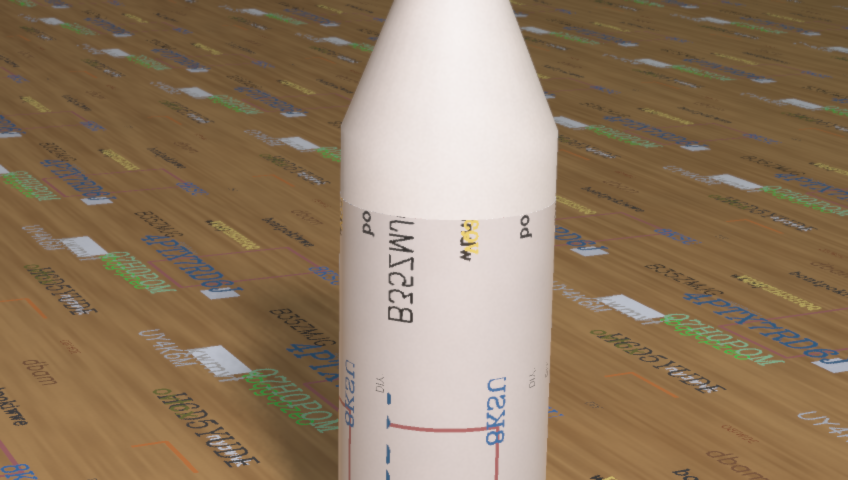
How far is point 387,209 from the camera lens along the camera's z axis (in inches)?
17.17

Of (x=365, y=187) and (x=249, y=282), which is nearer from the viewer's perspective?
(x=365, y=187)

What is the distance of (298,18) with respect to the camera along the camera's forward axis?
1474 millimetres

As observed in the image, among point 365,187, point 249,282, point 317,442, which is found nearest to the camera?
point 365,187

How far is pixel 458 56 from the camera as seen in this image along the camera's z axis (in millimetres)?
431

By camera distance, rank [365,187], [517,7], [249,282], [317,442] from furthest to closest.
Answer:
[517,7]
[249,282]
[317,442]
[365,187]

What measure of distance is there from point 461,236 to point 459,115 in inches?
1.11

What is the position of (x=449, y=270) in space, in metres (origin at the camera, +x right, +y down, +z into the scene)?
(0.006, 0.007, 0.435)

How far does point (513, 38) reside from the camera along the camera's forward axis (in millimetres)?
440

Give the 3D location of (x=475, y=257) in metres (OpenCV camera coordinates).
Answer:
(0.012, 0.004, 0.435)

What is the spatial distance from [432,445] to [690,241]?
15.24 inches

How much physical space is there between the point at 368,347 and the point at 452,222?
0.039m

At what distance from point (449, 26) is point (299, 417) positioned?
0.638ft

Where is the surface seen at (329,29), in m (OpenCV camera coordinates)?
(-0.072, -0.160, 1.419)

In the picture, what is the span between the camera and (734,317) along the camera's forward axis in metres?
0.703

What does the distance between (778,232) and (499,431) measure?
1.345 ft

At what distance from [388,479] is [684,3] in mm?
1207

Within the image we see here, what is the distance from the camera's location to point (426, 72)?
0.432 metres

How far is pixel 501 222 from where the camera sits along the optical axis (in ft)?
1.429

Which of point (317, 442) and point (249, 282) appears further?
point (249, 282)

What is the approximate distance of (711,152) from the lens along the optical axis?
0.998m

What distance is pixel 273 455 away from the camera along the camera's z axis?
1.827 ft

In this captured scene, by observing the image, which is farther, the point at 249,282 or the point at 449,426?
the point at 249,282
